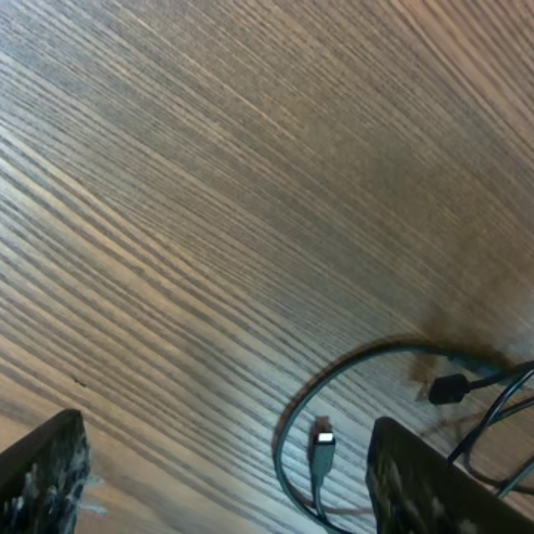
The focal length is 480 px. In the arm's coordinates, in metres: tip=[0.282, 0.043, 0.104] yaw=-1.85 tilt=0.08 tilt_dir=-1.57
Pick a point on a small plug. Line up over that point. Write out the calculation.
Small plug: at (451, 386)
Going straight down, the gripper lands at: (209, 231)
Offset right in the picture ≈ 0.127 m
Offset up in the picture ≈ -0.090 m
Picture right, in the arm's axes = (cos(yaw), sin(yaw)) = (cos(-1.85), sin(-1.85)) = (-0.276, -0.961)
Picture up, in the arm's axes = (-sin(yaw), cos(yaw)) = (0.961, -0.276)
Move = offset right * picture right + offset up * picture up = 0.127 * (-0.276, -0.961) + (-0.090) * (0.961, -0.276) = (-0.122, -0.097) m
Goal = tip + move = (0.282, 0.043) + (-0.122, -0.097) = (0.160, -0.054) m
Distance to move = sqrt((-0.122)^2 + (-0.097)^2) = 0.156 m
Lined up before the move (within 0.02 m)? 0.156 >= 0.02, so no
